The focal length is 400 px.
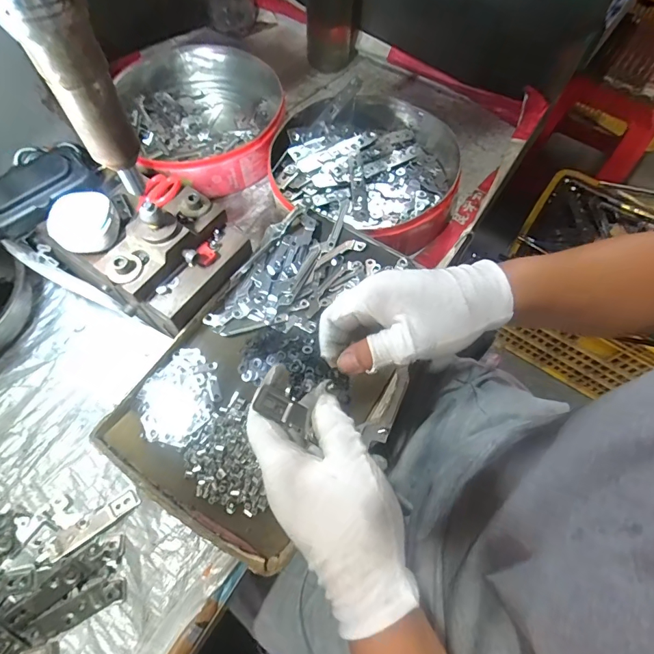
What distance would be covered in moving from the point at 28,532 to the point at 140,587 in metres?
0.111

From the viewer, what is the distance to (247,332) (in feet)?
1.259

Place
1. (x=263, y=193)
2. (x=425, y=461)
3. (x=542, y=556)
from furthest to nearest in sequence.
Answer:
(x=263, y=193), (x=425, y=461), (x=542, y=556)

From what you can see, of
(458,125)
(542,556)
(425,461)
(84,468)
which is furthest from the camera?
(458,125)

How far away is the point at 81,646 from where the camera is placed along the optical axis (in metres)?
0.332

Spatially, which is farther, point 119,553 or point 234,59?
point 234,59

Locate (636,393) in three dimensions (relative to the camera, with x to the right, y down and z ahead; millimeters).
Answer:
(207, 45, 269)

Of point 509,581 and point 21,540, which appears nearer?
point 509,581

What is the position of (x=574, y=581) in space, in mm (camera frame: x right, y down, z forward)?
(137, 140, 221)

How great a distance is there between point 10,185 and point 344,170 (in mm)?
365

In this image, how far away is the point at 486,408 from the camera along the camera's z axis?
0.497 m

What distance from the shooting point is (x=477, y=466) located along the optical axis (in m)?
0.384

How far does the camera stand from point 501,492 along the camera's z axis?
13.18 inches

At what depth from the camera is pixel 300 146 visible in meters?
0.543

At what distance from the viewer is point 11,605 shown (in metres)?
0.331

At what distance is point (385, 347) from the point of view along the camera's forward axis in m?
0.267

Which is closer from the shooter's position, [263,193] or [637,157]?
[263,193]

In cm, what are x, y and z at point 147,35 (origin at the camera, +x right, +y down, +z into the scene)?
(-32.7, -53.1, 73.6)

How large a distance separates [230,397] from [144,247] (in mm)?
156

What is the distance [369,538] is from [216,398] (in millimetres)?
192

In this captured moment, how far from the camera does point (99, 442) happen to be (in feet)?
1.091

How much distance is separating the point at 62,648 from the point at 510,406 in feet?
1.655

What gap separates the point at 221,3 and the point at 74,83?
24.52 inches
